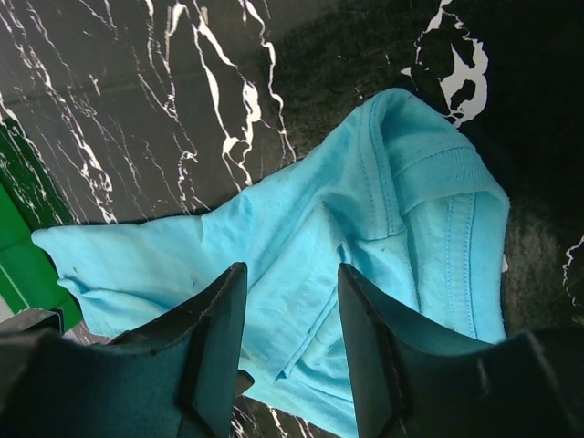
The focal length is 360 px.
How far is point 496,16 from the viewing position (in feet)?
0.38

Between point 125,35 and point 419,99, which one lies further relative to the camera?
point 125,35

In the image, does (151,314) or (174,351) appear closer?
(174,351)

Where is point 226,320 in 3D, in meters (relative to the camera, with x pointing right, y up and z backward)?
(-0.020, -0.029, -0.105)

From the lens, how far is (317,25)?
0.494ft

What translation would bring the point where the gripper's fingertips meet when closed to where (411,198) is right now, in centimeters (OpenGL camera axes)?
(5.0, 3.0, -0.1)

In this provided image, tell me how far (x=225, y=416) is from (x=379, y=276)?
10.1 cm

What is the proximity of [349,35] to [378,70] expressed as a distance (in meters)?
0.02

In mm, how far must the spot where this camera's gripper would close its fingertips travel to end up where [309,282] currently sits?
53

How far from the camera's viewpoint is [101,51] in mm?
249

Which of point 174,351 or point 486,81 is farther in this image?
point 486,81

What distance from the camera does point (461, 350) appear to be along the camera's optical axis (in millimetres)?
41

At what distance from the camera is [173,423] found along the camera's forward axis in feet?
0.22

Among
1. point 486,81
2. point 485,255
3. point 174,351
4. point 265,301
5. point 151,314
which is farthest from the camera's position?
point 151,314

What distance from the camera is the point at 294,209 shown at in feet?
0.62

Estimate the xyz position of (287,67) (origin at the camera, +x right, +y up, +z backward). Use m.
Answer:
(-0.004, 0.073, -0.168)

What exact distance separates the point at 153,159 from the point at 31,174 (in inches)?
11.88

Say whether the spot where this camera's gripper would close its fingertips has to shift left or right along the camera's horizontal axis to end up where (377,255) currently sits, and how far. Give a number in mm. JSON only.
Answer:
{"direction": "right", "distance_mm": 40}

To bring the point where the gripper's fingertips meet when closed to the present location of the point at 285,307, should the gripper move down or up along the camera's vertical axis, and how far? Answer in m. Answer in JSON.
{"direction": "down", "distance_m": 0.033}

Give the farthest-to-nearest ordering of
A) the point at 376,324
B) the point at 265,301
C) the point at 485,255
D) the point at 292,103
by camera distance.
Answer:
the point at 265,301 → the point at 292,103 → the point at 485,255 → the point at 376,324

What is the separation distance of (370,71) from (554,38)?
6.2cm

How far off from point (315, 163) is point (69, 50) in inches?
9.29

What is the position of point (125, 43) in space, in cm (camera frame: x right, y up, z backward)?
(-11.1, 11.7, -23.0)

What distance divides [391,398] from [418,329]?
0.055ft

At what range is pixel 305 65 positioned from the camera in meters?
0.16

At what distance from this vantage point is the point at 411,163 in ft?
0.47

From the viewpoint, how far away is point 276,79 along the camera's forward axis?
175mm
